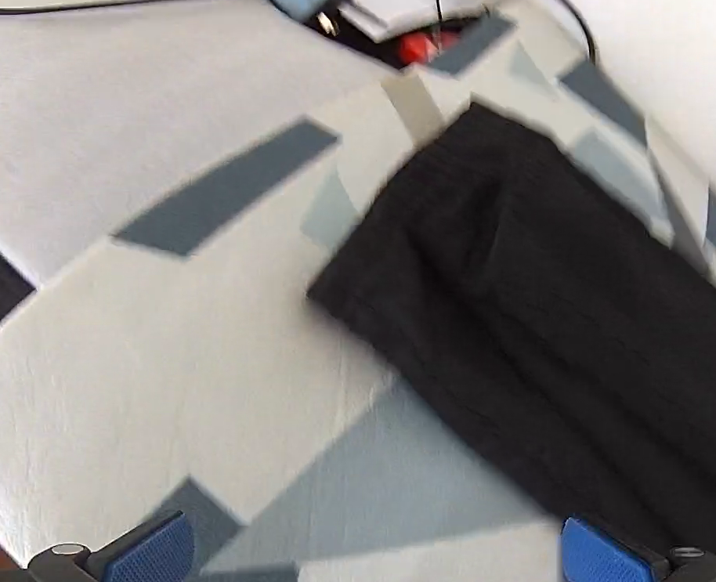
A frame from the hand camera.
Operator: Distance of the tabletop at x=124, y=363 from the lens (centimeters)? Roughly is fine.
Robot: 20 centimeters
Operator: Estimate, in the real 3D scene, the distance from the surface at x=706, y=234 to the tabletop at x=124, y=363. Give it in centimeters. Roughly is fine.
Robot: 48 centimeters
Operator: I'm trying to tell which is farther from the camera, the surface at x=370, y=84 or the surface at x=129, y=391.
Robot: The surface at x=370, y=84
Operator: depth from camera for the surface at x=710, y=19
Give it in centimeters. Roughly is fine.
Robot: 44 centimeters
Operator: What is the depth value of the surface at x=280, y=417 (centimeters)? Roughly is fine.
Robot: 22 centimeters
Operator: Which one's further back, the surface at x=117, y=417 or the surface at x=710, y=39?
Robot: The surface at x=710, y=39
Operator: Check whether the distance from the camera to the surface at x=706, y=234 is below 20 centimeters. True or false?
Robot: False
